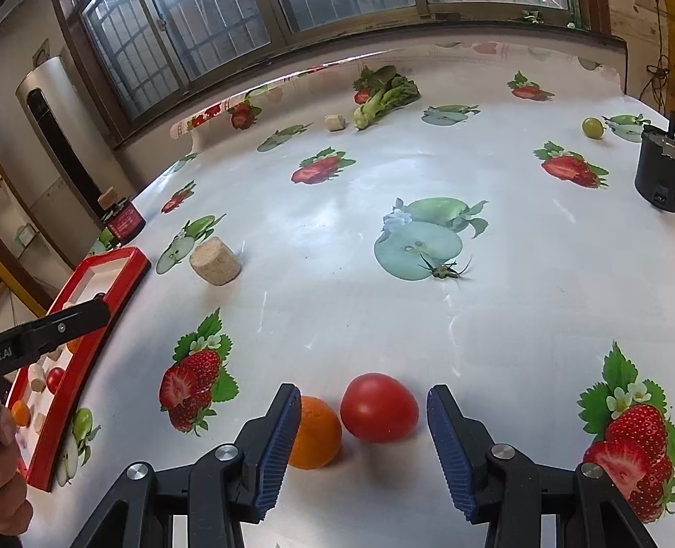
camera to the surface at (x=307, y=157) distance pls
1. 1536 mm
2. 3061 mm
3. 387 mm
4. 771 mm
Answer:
3
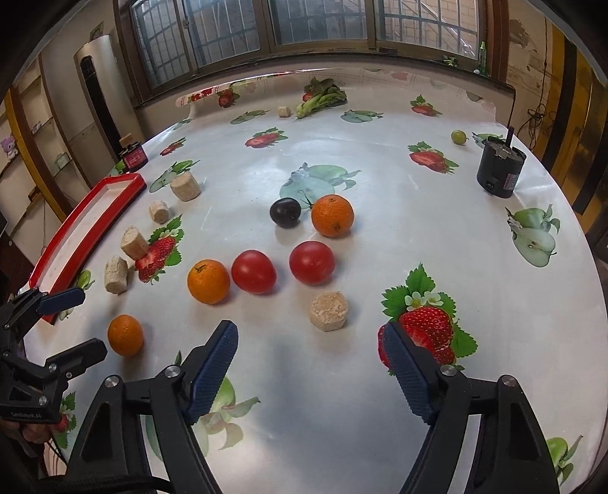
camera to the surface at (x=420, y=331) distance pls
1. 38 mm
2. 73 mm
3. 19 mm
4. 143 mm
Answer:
4
